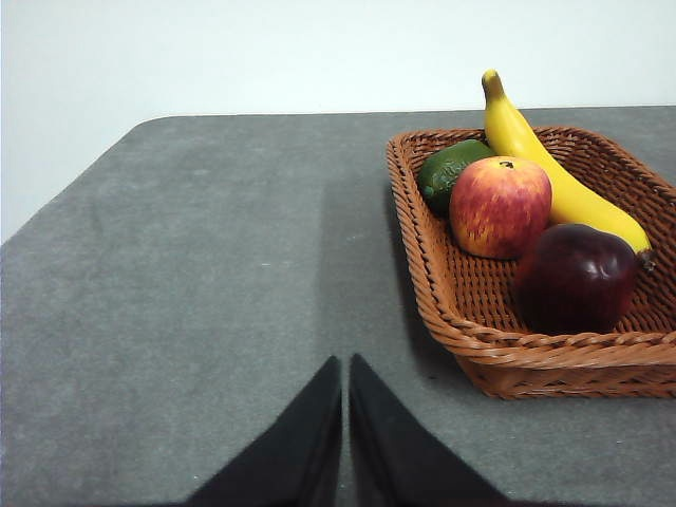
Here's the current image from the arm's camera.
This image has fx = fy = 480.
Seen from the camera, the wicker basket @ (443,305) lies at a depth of 0.228 m.
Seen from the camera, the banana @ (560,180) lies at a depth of 0.370 m.
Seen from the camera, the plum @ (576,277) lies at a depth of 0.249 m.
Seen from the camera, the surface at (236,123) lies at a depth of 0.679 m.
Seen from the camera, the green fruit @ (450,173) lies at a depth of 0.383 m.
